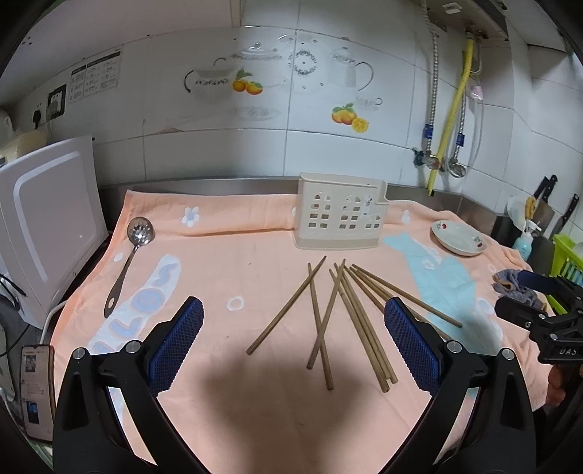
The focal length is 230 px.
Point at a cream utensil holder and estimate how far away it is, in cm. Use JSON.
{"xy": [341, 213], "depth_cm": 42.5}
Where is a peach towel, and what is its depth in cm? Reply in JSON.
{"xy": [255, 277], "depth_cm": 36.0}
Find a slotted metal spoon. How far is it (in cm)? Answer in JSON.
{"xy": [129, 255], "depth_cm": 36.2}
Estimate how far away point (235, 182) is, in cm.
46.0
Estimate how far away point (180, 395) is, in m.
0.167
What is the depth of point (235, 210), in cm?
47.0
